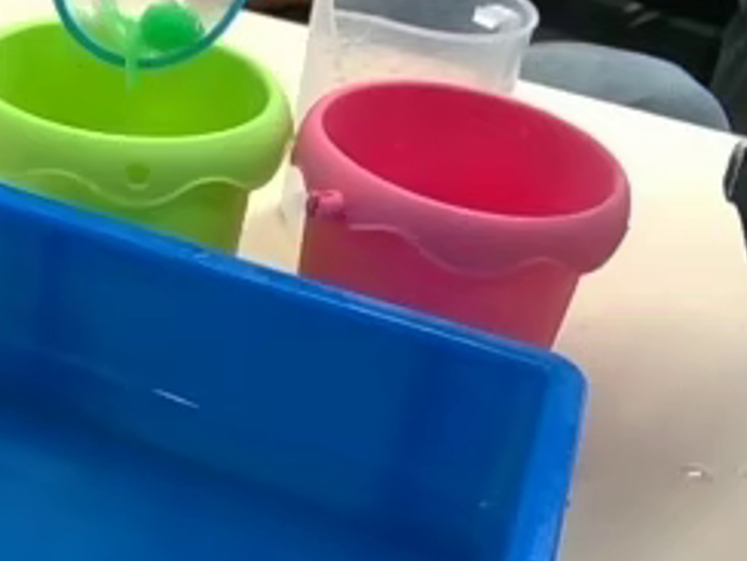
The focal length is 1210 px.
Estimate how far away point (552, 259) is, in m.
0.366
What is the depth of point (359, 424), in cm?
33.6
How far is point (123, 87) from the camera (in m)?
0.430
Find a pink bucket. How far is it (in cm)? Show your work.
Pixel: (512, 188)
Edges: (294, 153), (617, 250)
Apparent size = sqrt((617 - 294)^2 + (250 - 153)^2) = 337 px
True size: about 10.5 cm
Depth = focal length * true size / apparent size = 1210 * 10.5 / 337 = 37.7 cm
